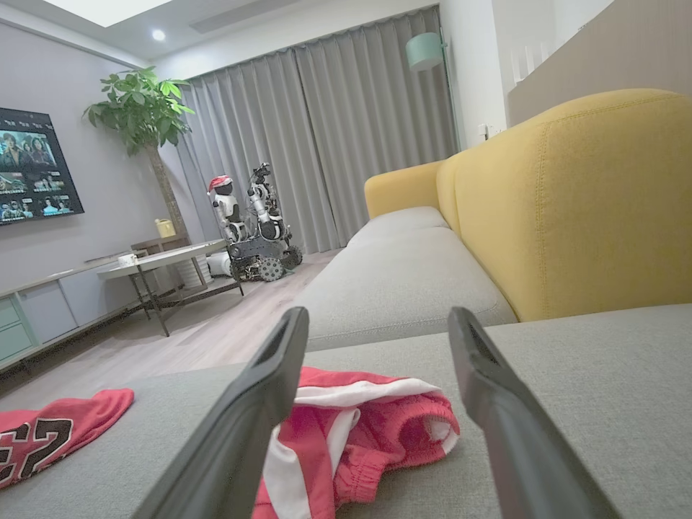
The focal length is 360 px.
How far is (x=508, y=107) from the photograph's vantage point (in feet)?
5.657

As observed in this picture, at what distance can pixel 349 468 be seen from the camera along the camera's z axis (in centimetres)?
24.3

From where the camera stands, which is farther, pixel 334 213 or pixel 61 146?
pixel 334 213

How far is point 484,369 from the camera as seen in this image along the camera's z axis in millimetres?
79

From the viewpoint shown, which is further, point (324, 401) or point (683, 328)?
point (683, 328)

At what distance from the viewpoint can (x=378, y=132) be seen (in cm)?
371.1

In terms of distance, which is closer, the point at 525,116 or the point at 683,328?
the point at 683,328

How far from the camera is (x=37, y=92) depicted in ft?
8.778

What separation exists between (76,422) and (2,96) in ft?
9.807

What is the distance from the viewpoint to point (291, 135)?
3.885m

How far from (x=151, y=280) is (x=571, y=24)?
318.9 centimetres

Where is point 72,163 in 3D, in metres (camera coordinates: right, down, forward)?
(-2.037, -0.715, 2.822)

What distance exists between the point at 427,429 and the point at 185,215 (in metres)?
4.102

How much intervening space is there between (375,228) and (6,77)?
103.87 inches

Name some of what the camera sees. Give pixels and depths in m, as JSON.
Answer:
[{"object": "trimmed garment", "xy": [373, 425], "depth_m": 0.281}, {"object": "table", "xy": [156, 263], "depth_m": 2.196}]

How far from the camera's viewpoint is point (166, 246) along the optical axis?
310.0 cm

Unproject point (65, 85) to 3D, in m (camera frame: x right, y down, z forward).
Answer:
(-2.146, -1.332, 2.911)

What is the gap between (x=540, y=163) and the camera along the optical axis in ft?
1.861
